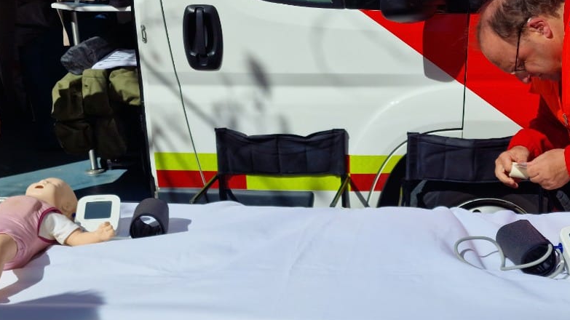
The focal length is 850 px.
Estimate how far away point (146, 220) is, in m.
2.729
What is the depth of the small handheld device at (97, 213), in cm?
280.5
